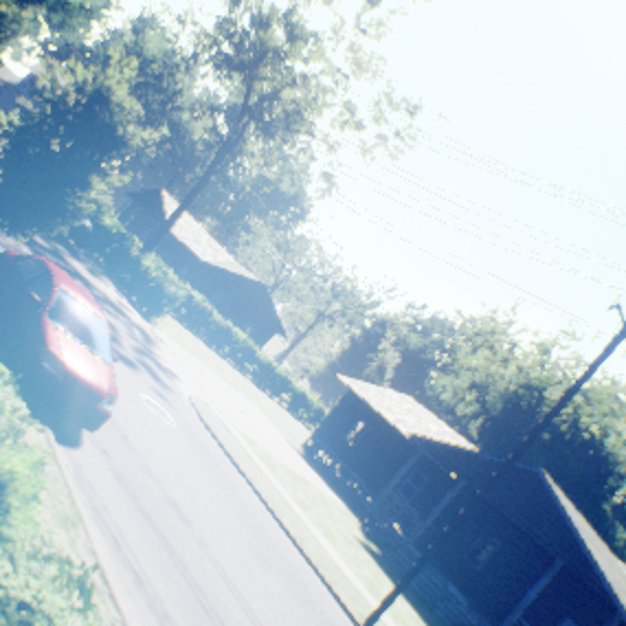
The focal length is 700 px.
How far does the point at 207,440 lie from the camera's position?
66.9 ft

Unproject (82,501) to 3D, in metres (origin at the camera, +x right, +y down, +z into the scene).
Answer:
(-3.22, 2.59, 9.53)

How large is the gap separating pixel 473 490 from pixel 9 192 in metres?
25.6

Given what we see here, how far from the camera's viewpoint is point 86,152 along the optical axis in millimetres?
12736

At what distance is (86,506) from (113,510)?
2.23ft

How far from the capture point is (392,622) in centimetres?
1859

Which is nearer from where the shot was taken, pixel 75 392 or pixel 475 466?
pixel 75 392

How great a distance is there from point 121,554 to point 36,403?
10.4 ft

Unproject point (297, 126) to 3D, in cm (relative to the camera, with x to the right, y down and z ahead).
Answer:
(-108, -1079, 4011)

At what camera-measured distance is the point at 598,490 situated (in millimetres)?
60874

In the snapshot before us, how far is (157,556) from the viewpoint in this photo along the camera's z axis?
32.8ft

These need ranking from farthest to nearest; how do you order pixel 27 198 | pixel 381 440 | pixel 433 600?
1. pixel 381 440
2. pixel 433 600
3. pixel 27 198

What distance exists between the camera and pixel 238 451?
2216 cm

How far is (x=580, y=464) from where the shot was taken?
61.6 meters

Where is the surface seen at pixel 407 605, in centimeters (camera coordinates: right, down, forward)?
(292, 944, 2348)

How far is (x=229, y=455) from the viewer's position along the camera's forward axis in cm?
2068

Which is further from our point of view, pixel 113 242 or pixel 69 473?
pixel 113 242

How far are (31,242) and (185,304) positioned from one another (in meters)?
24.3

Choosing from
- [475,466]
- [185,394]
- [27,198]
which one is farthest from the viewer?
[475,466]

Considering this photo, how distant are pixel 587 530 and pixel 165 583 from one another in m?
24.8

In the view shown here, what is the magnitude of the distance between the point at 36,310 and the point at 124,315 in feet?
57.2

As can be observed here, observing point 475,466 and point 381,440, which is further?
point 381,440

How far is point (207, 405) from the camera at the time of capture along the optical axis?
25307mm
